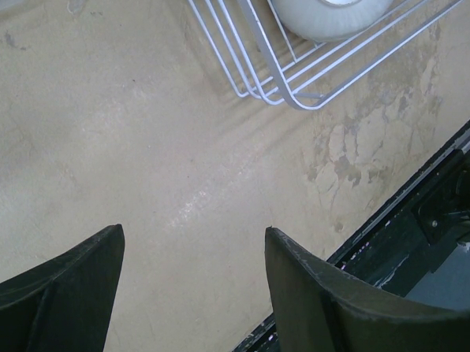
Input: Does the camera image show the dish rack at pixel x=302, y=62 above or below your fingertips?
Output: In the camera image, the dish rack at pixel x=302, y=62 is above the fingertips.
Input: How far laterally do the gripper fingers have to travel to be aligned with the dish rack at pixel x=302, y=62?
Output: Should be 10.8 centimeters to the right.
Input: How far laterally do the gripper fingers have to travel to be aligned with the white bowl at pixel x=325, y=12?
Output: Should be 10.3 centimeters to the right.
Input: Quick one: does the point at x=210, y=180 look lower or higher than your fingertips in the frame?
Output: The point at x=210, y=180 is higher in the frame.
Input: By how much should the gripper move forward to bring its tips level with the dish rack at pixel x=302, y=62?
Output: 26.1 centimeters along the approach axis.
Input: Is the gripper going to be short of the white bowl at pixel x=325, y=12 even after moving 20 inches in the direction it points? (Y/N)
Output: N
